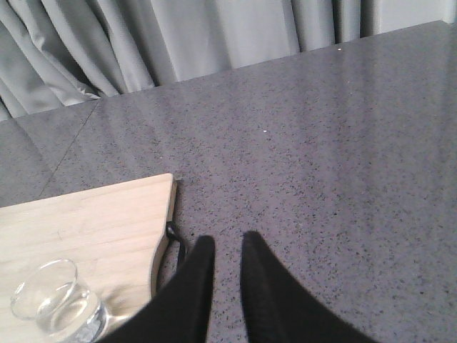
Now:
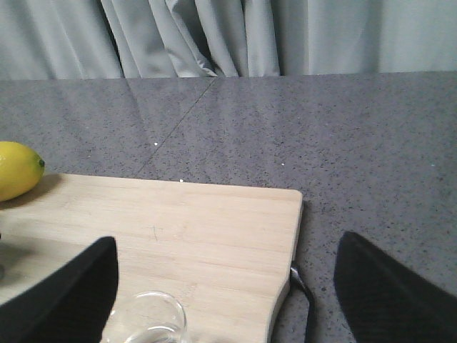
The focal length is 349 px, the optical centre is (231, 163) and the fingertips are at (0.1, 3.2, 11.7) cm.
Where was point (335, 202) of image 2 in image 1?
[200, 174]
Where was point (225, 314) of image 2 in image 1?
[119, 270]
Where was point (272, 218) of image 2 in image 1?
[151, 197]
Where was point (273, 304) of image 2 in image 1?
[153, 252]
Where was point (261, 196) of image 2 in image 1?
[142, 185]
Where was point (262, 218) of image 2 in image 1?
[143, 199]
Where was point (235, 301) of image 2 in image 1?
[127, 260]
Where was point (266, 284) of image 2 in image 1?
[148, 241]
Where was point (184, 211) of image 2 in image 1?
[82, 213]
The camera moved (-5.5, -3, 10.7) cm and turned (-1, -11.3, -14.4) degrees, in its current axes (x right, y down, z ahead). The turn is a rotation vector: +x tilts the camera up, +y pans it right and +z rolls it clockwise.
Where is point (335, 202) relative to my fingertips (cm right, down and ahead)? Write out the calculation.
Match in image 1: (200, 174)
Lens distortion: small
Corrected for the turn = (200, 174) rotated by (1, 11.3, 14.4) degrees = (267, 169)
Shift in x = 267 − 335 = -68 px
Pixels from centre = 267 − 231 = 36 px
Depth = (focal length × move right − pixels from centre × move ahead) / shift = (349 × (-5.5) − 36 × 10.7) / (-68) = (-1919.5 − 385.2) / (-68) = -2304.7 / (-68) = 33.9 cm
Right of the camera = (x − centre x) × depth / focal length = (335 − 231) × 33.9 / 349 = 10.1 cm
Down from the camera = (y − centre y) × depth / focal length = (202 − 163) × 33.9 / 349 = 3.8 cm
From the fingertips = (right, down, depth) − fingertips = (10.1, 3.8, 33.9) − (0.1, 3.2, 11.7) = (10.0, 0.6, 22.2) cm
Between the fingers? no
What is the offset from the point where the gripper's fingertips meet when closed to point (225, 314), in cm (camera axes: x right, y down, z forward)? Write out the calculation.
Match in image 1: (119, 270)
Lens distortion: small
Corrected for the turn = (119, 270) rotated by (1, 11.3, 14.4) degrees = (170, 237)
Shift in y = 237 − 314 = -77 px
Pixels from centre = 237 − 163 = 74 px
Depth = (focal length × move down − pixels from centre × move ahead) / shift = (349 × (-3) − 74 × 10.7) / (-77) = (-1047 − 791.8) / (-77) = -1838.8 / (-77) = 23.9 cm
Right of the camera = (x − centre x) × depth / focal length = (225 − 231) × 23.9 / 349 = -0.4 cm
Down from the camera = (y − centre y) × depth / focal length = (314 − 163) × 23.9 / 349 = 10.3 cm
From the fingertips = (right, down, depth) − fingertips = (-0.4, 10.3, 23.9) − (0.1, 3.2, 11.7) = (-0.5, 7.1, 12.2) cm
Between the fingers? no
